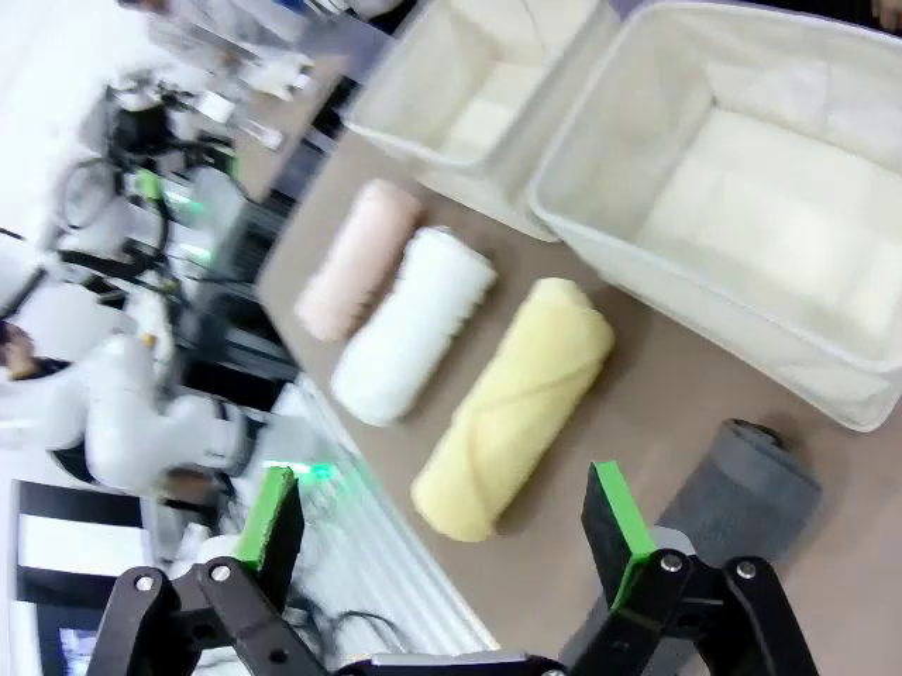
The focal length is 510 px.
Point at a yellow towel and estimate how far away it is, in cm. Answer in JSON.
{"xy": [555, 345], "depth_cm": 36.8}
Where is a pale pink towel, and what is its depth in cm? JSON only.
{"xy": [364, 252], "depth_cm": 59.1}
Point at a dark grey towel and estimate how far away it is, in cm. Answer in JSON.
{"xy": [750, 499], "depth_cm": 23.5}
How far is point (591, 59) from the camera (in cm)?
35.5
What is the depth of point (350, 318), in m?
0.624
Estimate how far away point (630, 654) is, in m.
0.070
